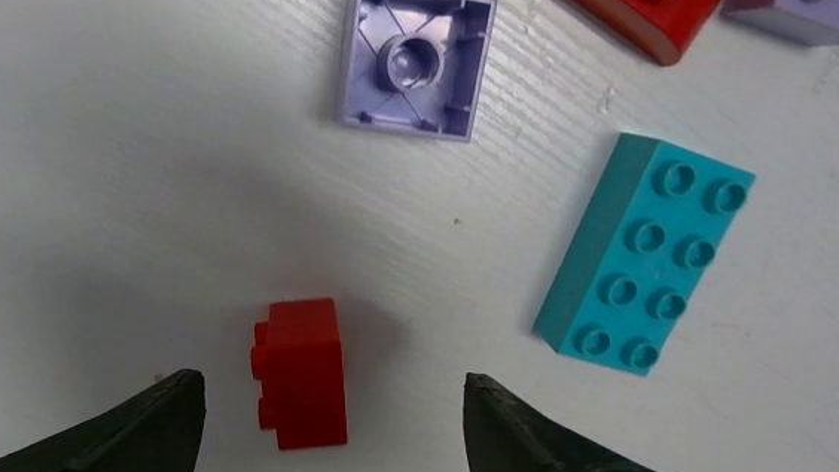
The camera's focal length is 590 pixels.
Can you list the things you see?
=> Red, purple and teal toy bricks, a white surface, and two black gripper fingers
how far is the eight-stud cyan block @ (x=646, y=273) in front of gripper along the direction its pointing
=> The eight-stud cyan block @ (x=646, y=273): 32mm.
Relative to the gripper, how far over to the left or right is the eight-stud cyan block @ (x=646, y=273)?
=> Probably 87mm right.
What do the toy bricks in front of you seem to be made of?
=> Hard, shiny plastic
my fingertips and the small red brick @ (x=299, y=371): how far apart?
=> Looks like 9mm.
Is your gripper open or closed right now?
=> My gripper is open, with a wide gap between its two fingers.
